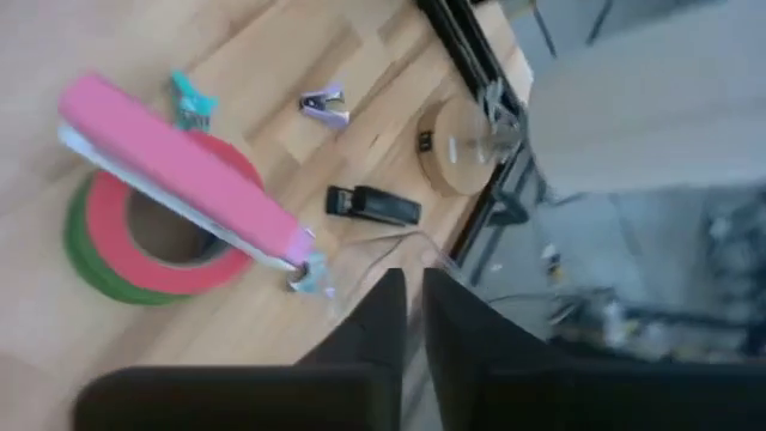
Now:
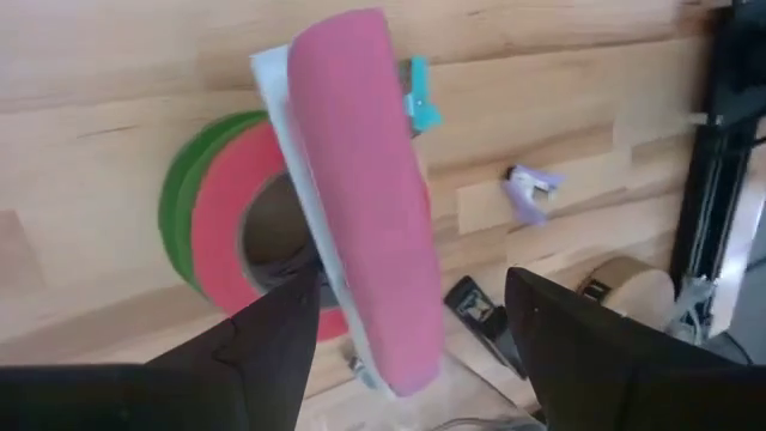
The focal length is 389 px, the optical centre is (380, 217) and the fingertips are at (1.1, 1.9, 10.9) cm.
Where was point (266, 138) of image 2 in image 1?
[107, 178]
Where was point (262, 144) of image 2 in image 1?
[108, 180]
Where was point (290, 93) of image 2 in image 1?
[91, 143]
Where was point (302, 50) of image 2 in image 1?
[74, 119]
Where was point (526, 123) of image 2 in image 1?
[289, 64]
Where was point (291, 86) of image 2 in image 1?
[88, 140]
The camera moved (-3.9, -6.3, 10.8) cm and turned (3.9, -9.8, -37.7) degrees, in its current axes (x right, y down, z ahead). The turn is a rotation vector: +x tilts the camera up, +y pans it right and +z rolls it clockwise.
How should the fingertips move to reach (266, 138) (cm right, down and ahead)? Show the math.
Match in image 1: (107, 178)
Lens distortion: small
Corrected for the turn = (107, 178) rotated by (-3.9, 9.8, 37.7) degrees = (258, 82)
Shift in y = 82 - 138 = -56 px
Pixels from centre = 82 - 217 = -135 px
Depth = (focal length × move down - pixels from centre × move ahead) / shift = (389 × (-6.3) - (-135) × 10.8) / (-56) = (-2450.7 - (-1458)) / (-56) = -992.7 / (-56) = 17.7 cm
Right of the camera = (x - centre x) × depth / focal length = (266 - 380) × 17.7 / 389 = -5.2 cm
Down from the camera = (y - centre y) × depth / focal length = (138 - 217) × 17.7 / 389 = -3.6 cm
From the fingertips = (right, down, depth) - fingertips = (-5.2, -3.6, 17.7) - (1.1, 1.9, 10.9) = (-6.3, -5.5, 6.8) cm
Is that point where the fingertips would close? no
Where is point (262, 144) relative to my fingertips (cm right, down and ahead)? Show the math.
Match in image 1: (108, 180)
Lens distortion: small
Corrected for the turn = (108, 180) rotated by (-3.9, 9.8, 37.7) degrees = (258, 84)
Shift in y = 84 - 144 = -60 px
Pixels from centre = 84 - 217 = -133 px
Depth = (focal length × move down - pixels from centre × move ahead) / shift = (389 × (-6.3) - (-133) × 10.8) / (-60) = (-2450.7 - (-1436.4)) / (-60) = -1014.3 / (-60) = 16.9 cm
Right of the camera = (x - centre x) × depth / focal length = (262 - 380) × 16.9 / 389 = -5.1 cm
Down from the camera = (y - centre y) × depth / focal length = (144 - 217) × 16.9 / 389 = -3.2 cm
From the fingertips = (right, down, depth) - fingertips = (-5.1, -3.2, 16.9) - (1.1, 1.9, 10.9) = (-6.2, -5.1, 6.0) cm
Is that point where the fingertips would close? no
